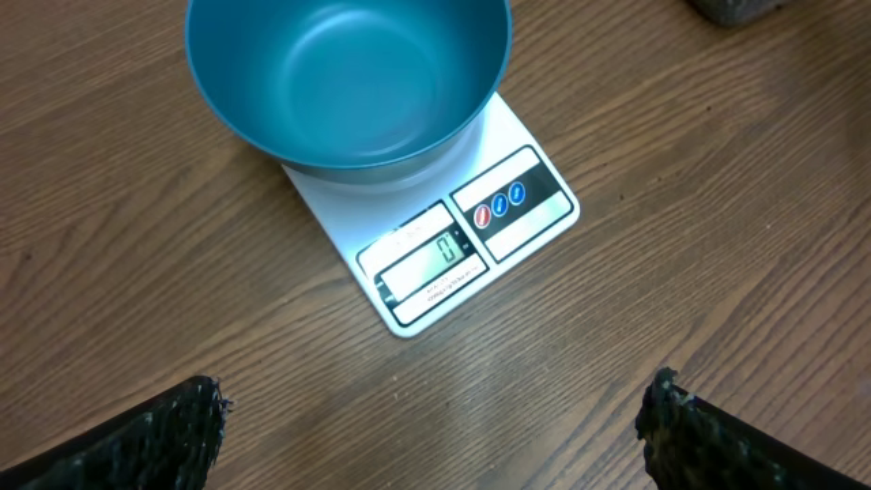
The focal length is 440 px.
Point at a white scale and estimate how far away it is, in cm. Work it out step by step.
Position in the image: (430, 232)
Edges: (342, 256), (529, 132)
Apparent size = √((529 − 342)² + (256 − 132)²) = 224 px
True size ≈ 15.1 cm
Depth = focal length × true size / apparent size = 440 × 15.1 / 224 = 29.7 cm
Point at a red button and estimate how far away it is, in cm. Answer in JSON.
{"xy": [482, 213], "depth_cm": 29.1}
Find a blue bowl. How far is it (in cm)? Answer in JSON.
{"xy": [346, 82], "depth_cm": 28.6}
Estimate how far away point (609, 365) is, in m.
0.289
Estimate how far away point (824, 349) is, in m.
0.297
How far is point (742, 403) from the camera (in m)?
0.286
